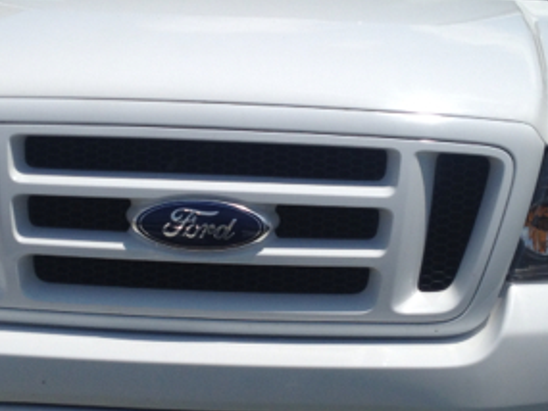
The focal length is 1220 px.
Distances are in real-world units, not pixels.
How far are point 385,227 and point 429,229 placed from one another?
93mm

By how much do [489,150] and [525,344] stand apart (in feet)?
1.11

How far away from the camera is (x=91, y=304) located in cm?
210

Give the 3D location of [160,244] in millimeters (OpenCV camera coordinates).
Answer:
(-193, 67, 2079)

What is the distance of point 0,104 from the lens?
2.10 m

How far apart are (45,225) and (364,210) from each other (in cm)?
56

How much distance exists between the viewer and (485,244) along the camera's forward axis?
6.97 feet

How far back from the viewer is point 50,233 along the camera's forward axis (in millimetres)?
2108

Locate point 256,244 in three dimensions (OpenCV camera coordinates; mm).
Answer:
(-30, 67, 2087)

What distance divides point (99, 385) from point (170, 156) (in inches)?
16.0

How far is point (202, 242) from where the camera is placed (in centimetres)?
207

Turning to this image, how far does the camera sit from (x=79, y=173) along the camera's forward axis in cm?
209

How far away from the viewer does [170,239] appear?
6.81 feet

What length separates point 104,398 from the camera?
6.69 feet

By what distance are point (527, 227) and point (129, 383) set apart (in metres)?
0.75

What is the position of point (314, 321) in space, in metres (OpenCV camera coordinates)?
(0.07, 0.20, 2.10)

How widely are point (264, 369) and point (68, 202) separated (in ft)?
1.48

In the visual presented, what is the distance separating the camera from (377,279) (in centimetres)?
211
